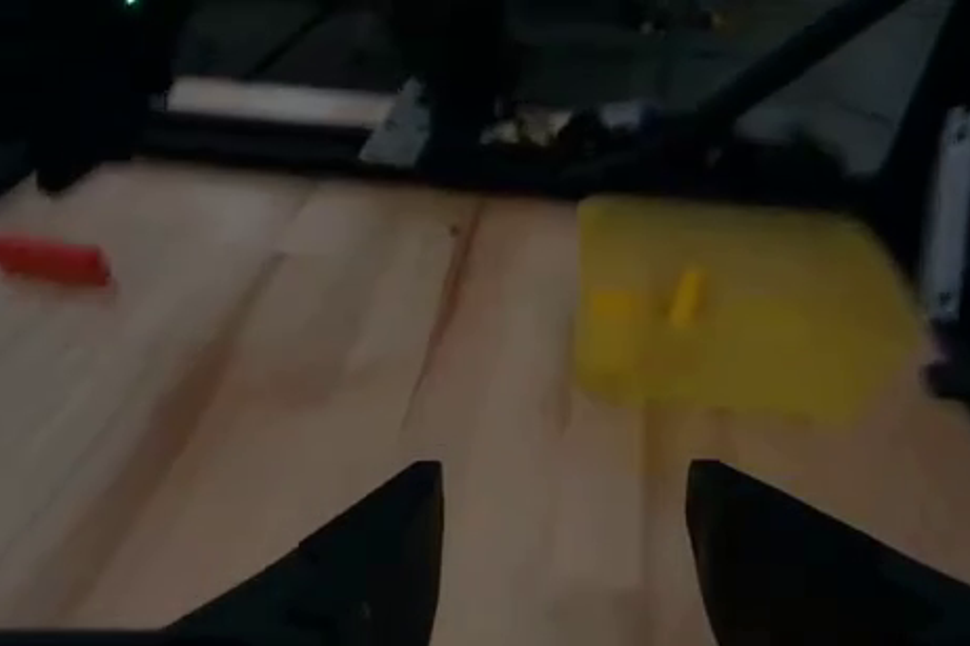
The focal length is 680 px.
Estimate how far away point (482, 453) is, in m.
0.370
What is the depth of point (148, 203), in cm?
55.3
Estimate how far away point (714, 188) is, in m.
0.564
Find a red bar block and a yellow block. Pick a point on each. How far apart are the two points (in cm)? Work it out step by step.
Red bar block: pixel (53, 261), depth ≈ 46.2 cm
Yellow block: pixel (684, 266), depth ≈ 45.9 cm
Difference across the image ≈ 43.0 cm
Depth difference = 46.2 - 45.9 = 0.3 cm
Total distance = √(difference across the image² + depth difference²) = √(43.0² + 0.3²) = 43.0 cm
